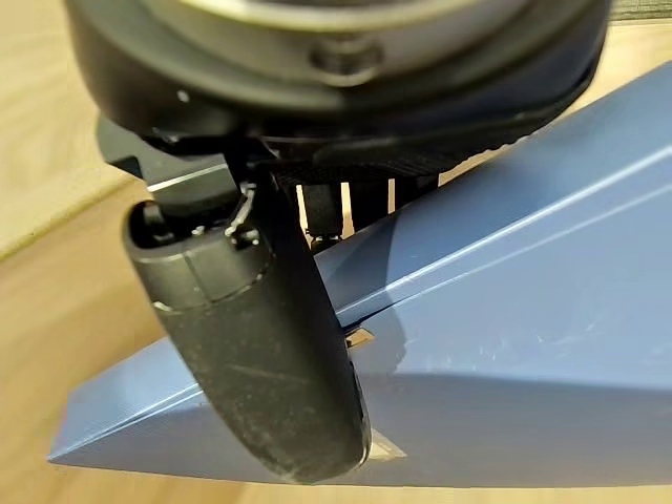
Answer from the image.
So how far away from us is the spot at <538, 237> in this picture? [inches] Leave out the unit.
2.7
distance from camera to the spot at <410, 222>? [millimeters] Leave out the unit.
92
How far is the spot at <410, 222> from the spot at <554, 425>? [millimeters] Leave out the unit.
99
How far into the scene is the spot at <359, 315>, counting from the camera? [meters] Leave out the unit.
0.086
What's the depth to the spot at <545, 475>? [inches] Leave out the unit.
6.0
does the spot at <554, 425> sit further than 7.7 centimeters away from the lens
yes
